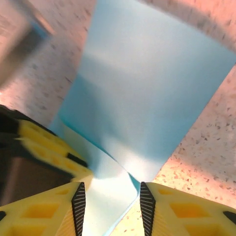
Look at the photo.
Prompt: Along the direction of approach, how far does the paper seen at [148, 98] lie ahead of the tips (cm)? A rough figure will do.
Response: 6 centimetres in the pointing direction.

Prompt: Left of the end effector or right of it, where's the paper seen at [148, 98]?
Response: Right, that's it.

